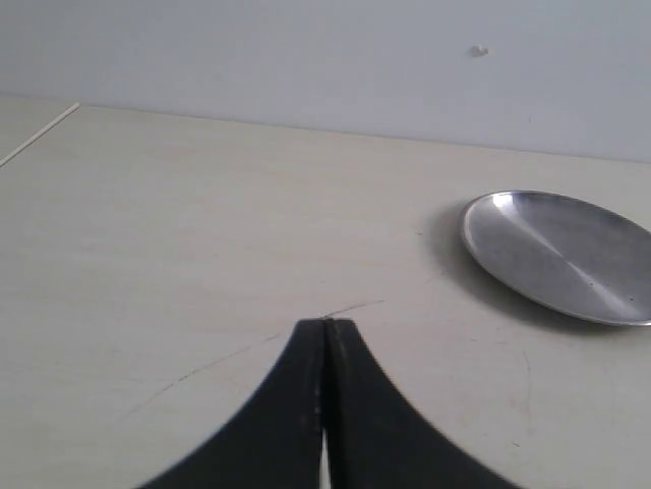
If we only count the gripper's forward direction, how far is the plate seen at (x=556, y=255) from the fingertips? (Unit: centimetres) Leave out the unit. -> 33.3
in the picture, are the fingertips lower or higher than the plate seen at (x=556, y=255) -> lower
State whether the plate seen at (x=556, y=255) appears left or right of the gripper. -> right
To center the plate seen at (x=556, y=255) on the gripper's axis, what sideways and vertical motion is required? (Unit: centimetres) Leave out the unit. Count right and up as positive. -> 21.8, -12.4
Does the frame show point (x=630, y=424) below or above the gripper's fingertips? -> below
